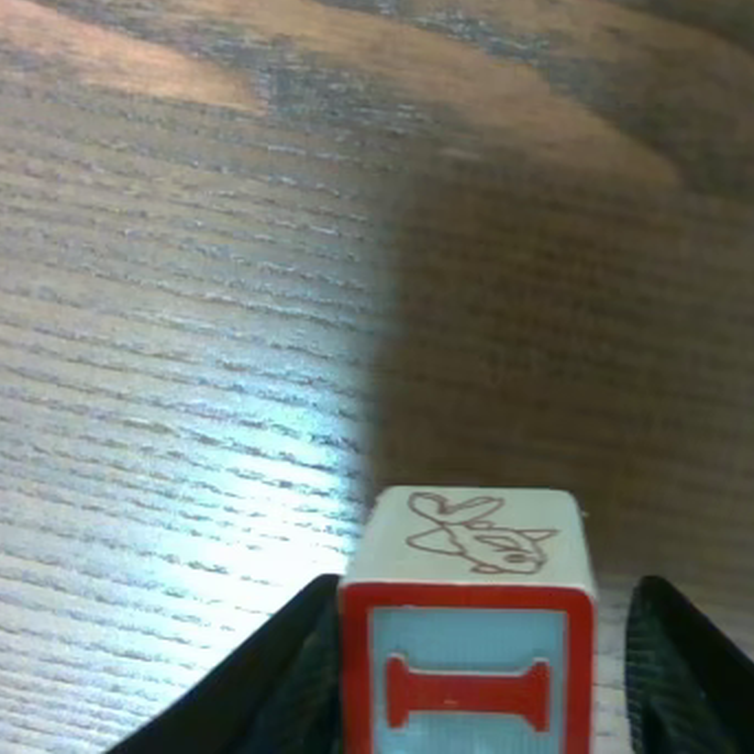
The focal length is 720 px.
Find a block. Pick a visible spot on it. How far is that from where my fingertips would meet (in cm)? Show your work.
Where the fingertips would meet: at (476, 611), depth ≈ 9.5 cm
Block: at (467, 592), depth ≈ 7.9 cm
Ahead = object depth - fingertip depth = 7.9 - 9.5 = -1.6 cm
Right of the fingertips ≈ -0.1 cm
Down from the fingertips ≈ -0.8 cm
Distance = sqrt(ahead^2 + right^2 + down^2) = sqrt((-1.6)^2 + (-0.1)^2 + (-0.8)^2) = 1.8 cm
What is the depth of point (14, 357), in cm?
10.9
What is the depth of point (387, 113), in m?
0.10
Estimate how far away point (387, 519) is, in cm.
9.7
